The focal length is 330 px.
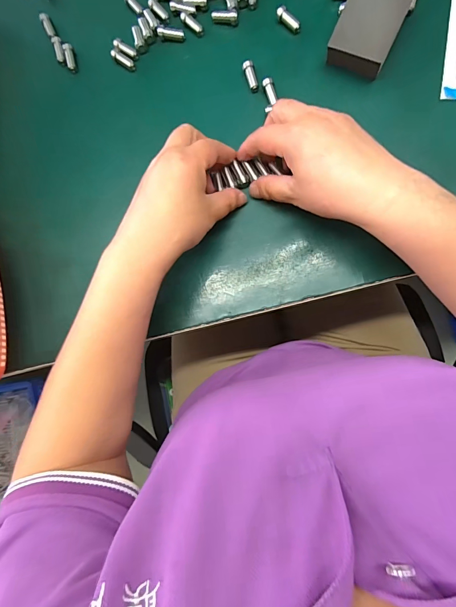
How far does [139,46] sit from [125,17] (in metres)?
0.037

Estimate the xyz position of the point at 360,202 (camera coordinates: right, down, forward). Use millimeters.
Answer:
(93, -71, 231)

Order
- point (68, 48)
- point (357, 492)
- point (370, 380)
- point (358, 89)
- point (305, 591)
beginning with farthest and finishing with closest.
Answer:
point (68, 48), point (358, 89), point (370, 380), point (357, 492), point (305, 591)

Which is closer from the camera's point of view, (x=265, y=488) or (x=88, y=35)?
(x=265, y=488)

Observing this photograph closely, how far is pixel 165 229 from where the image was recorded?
9.36 inches

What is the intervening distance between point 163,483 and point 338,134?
25.9 cm

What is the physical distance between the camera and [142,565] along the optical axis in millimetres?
168

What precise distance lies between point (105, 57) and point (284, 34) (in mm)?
184

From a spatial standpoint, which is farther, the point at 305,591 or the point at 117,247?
the point at 117,247

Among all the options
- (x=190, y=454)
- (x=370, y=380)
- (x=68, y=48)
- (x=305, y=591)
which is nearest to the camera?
(x=305, y=591)

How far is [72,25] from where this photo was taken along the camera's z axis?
355 millimetres

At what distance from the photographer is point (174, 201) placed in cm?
24.0

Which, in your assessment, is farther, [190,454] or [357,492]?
[190,454]

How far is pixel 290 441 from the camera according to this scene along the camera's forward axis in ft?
0.670

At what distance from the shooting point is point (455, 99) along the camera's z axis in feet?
0.968

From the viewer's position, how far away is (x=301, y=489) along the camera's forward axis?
182mm

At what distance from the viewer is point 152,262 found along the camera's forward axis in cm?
23.5

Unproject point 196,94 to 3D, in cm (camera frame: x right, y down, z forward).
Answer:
(-3.2, -21.1, 33.4)

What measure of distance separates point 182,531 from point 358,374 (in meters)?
0.159

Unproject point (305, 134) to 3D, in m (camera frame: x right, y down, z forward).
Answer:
(0.056, -0.121, 0.236)

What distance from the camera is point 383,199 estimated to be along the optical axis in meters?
0.223

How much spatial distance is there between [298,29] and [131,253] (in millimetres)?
283

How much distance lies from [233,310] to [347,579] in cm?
20.1
